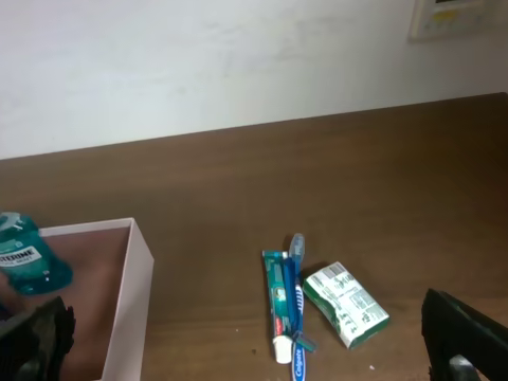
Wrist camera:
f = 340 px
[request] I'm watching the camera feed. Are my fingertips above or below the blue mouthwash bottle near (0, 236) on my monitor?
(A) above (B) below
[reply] B
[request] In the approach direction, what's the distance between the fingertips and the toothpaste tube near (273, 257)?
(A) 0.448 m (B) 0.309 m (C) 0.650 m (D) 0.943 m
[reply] B
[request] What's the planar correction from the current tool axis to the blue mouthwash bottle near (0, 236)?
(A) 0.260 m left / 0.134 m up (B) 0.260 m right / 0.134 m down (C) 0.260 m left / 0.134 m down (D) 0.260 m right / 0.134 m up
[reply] C
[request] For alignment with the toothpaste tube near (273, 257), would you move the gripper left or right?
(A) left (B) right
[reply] B
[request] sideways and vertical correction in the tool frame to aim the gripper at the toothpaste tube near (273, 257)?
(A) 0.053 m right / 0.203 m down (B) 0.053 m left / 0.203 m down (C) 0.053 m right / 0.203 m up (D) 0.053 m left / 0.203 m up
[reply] A
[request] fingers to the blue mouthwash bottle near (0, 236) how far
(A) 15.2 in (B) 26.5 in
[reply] A
